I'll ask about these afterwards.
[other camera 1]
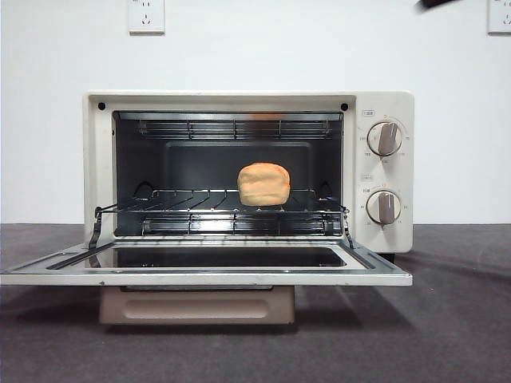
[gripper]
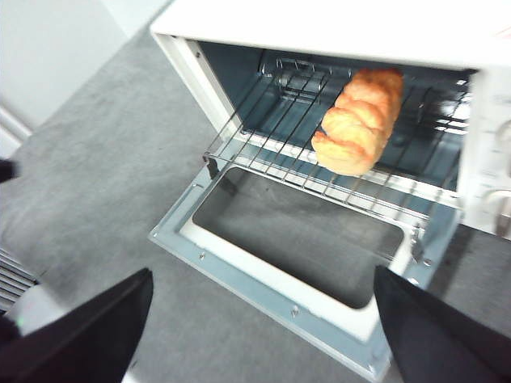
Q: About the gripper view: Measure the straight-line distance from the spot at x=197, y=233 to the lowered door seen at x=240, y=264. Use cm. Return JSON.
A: {"estimate_cm": 7.1}
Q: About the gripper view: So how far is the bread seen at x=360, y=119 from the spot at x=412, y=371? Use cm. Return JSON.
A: {"estimate_cm": 23.9}
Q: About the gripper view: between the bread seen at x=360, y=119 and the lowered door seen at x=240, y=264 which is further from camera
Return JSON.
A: {"estimate": "lowered door"}
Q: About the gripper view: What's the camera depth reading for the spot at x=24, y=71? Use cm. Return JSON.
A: {"estimate_cm": 130.5}
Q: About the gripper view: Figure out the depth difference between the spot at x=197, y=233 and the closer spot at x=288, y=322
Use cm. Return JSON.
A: {"estimate_cm": 9.4}
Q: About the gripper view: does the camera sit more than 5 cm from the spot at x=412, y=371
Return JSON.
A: {"estimate": true}
